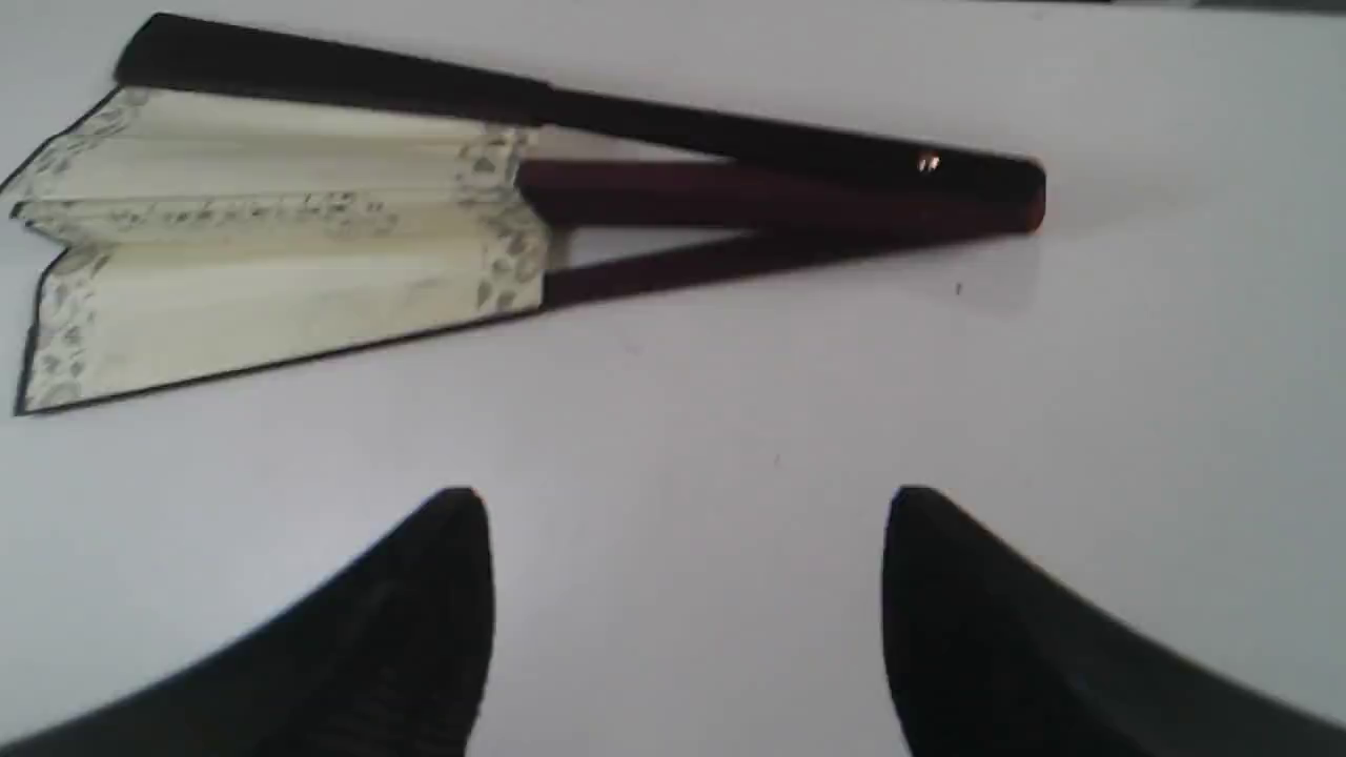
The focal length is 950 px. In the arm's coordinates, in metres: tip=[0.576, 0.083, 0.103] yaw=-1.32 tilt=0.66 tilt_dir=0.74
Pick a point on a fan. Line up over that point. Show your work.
Fan: pixel (317, 263)
Spot straight below the gripper: (843, 555)
Error right in the image ≈ -0.165 m
Error up in the image ≈ 0.088 m
Image right, in the arm's axes = (cos(yaw), sin(yaw)) = (cos(-1.32), sin(-1.32)) = (0.248, -0.969)
Image up, in the arm's axes = (-sin(yaw), cos(yaw)) = (0.969, 0.248)
Move = error right * image right + error up * image up = -0.165 * (0.248, -0.969) + 0.088 * (0.969, 0.248) = (0.044, 0.182) m
Target = tip + move = (0.576, 0.083) + (0.044, 0.182) = (0.620, 0.265) m
Length of the move = sqrt(0.044^2 + 0.182^2) = 0.187 m
Lined up before moving (within 0.02 m)? 0.187 >= 0.02, so no
